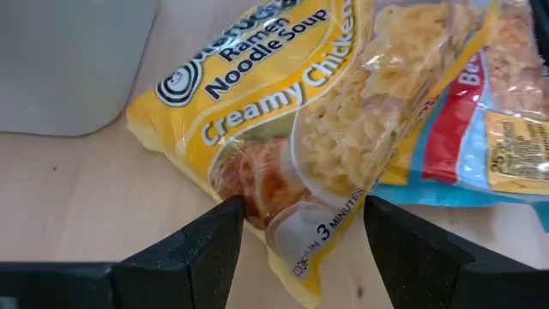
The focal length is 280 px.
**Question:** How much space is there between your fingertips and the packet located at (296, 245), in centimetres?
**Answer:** 1.5

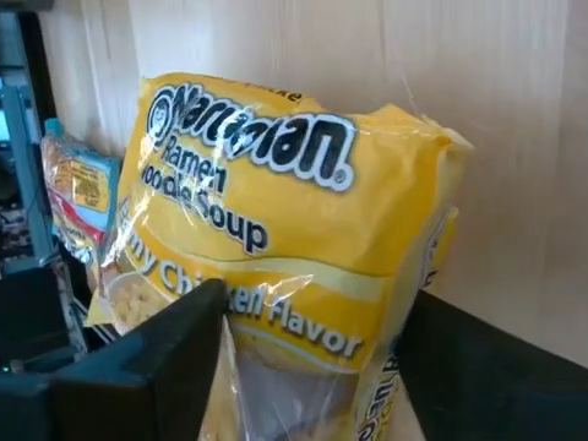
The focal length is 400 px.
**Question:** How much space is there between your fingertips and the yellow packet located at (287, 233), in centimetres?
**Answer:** 3.5

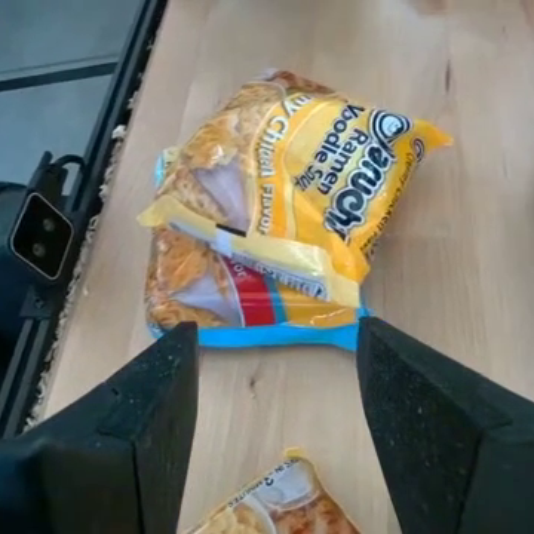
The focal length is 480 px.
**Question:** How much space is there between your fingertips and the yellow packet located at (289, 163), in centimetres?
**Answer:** 13.7

